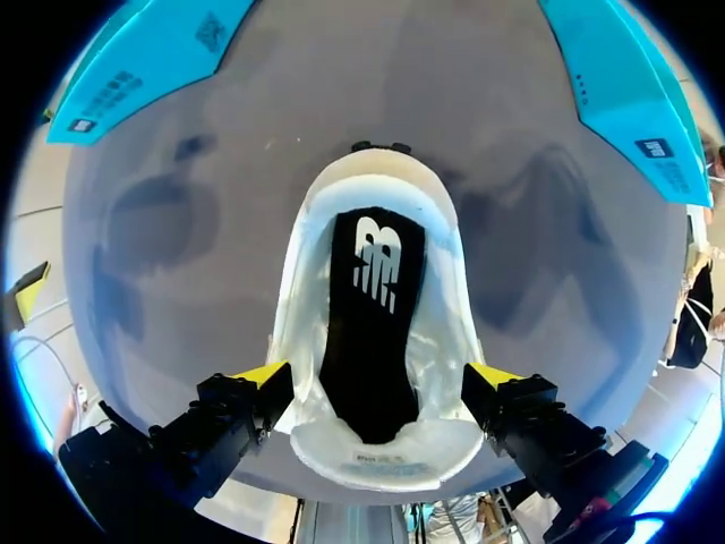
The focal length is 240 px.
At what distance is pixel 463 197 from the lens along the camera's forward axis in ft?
0.585

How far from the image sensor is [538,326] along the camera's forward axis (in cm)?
21.2

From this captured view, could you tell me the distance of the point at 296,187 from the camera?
17.2 centimetres

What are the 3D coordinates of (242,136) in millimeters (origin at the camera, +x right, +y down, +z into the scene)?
(-118, -124, 157)

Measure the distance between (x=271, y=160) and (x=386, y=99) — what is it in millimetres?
108

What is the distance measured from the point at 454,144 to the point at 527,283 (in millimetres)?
145

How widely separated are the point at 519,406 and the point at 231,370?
0.260 metres

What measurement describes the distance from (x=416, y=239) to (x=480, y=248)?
3.30 inches

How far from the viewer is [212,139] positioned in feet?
0.505

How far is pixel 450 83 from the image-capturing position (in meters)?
0.151

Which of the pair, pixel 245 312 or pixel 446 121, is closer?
pixel 446 121

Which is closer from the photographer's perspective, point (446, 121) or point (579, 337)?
point (446, 121)

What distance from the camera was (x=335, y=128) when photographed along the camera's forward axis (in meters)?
0.161

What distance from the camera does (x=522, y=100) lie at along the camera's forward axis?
0.154 meters

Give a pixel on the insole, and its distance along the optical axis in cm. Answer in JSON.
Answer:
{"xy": [367, 329], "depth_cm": 15.5}

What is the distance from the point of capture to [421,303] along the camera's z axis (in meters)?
0.145

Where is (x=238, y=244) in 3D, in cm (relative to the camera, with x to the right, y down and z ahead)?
(-12.1, -3.0, 18.0)

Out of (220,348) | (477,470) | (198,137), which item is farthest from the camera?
(477,470)
